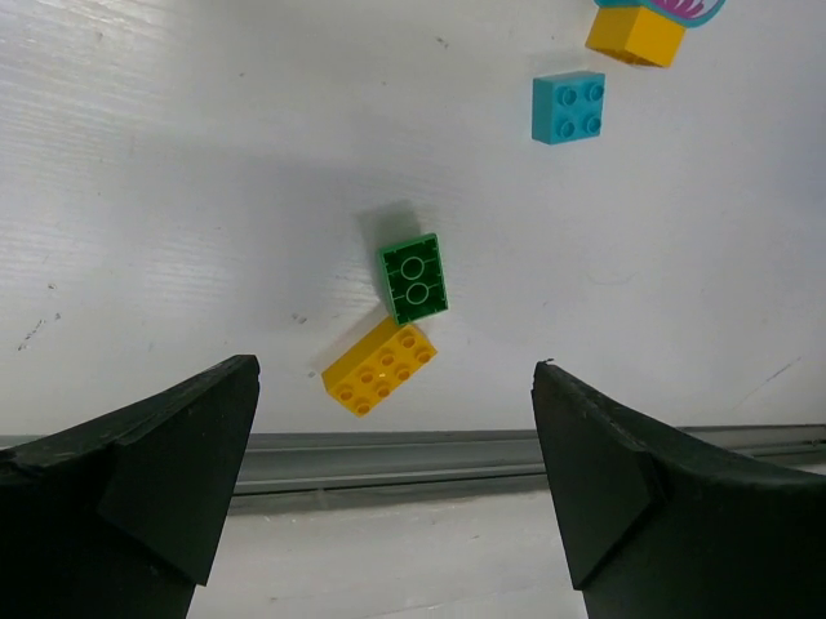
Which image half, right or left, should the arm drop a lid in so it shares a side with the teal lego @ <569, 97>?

Right.

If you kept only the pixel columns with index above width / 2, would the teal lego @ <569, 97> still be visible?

Yes.

